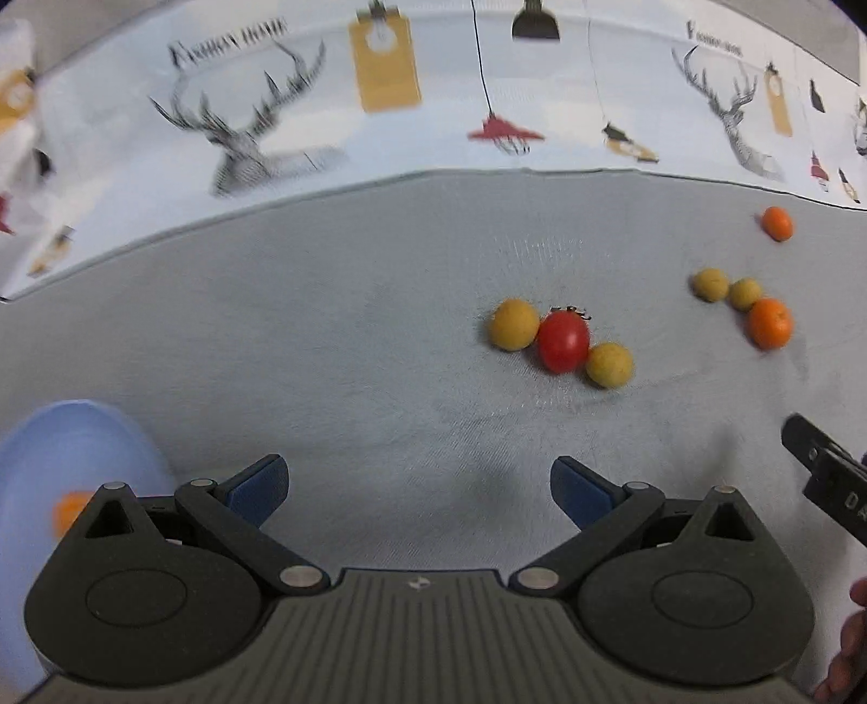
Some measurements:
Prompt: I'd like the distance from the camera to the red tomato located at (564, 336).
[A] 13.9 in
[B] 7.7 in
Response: [B]

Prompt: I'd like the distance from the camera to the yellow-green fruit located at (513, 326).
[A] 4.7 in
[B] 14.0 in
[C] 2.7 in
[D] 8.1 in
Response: [D]

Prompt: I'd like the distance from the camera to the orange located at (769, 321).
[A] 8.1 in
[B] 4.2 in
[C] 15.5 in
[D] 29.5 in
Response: [A]

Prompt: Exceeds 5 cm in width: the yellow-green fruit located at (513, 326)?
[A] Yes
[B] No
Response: [B]

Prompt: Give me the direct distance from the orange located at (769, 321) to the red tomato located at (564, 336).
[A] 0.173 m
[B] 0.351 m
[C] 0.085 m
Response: [A]

